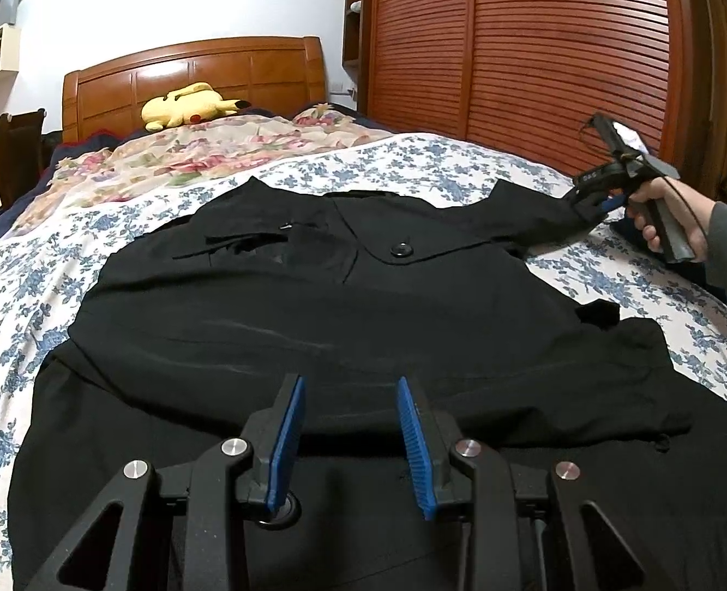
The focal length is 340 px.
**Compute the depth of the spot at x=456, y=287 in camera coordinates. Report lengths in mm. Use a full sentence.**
The camera sees the spot at x=456, y=287 at a depth of 287 mm.

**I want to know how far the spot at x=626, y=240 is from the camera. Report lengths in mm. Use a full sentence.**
Seen from the camera, the spot at x=626, y=240 lies at a depth of 395 mm.

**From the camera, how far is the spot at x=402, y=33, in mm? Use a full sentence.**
The distance between the lens and the spot at x=402, y=33 is 1055 mm.

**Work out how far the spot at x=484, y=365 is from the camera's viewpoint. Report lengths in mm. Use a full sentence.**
The camera is separated from the spot at x=484, y=365 by 200 mm.

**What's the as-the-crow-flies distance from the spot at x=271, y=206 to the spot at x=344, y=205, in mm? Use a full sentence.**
The spot at x=344, y=205 lies at a distance from the spot at x=271, y=206 of about 92 mm.

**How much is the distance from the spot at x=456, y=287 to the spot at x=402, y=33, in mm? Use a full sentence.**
In the real scene, the spot at x=456, y=287 and the spot at x=402, y=33 are separated by 1311 mm, point to point.

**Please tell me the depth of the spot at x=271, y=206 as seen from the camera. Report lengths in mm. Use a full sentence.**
From the viewpoint of this photo, the spot at x=271, y=206 is 401 mm away.

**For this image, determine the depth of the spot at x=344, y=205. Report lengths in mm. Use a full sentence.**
From the look of it, the spot at x=344, y=205 is 406 mm from the camera.

